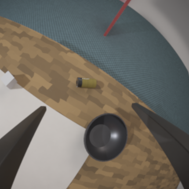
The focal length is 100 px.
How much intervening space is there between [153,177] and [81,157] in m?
0.392

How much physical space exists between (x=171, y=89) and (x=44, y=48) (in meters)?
2.704

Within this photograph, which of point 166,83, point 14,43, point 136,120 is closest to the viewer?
point 14,43

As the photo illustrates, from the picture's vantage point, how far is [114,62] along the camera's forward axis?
1421mm

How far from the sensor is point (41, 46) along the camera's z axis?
258 millimetres

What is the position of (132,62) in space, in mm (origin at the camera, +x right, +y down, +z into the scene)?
(665, -527, 1602)

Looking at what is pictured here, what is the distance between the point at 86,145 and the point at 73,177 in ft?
0.350

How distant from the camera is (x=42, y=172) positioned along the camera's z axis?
0.583 ft

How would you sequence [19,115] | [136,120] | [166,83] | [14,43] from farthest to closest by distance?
[166,83], [136,120], [14,43], [19,115]

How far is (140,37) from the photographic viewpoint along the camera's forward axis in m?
2.042

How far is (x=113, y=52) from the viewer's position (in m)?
1.473

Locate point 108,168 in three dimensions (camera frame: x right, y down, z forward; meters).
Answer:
(0.050, 0.218, 0.248)

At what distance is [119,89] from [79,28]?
57.77 inches

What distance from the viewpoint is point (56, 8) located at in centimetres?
133.4

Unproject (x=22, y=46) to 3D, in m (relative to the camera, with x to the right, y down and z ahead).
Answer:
(-0.216, -0.148, 0.232)

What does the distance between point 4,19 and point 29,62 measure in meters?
0.284

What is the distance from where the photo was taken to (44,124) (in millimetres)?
214

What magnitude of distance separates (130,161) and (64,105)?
28.5 centimetres

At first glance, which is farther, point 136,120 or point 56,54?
point 136,120

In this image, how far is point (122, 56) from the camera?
60.36 inches

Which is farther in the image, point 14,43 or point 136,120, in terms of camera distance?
point 136,120

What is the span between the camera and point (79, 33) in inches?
52.36
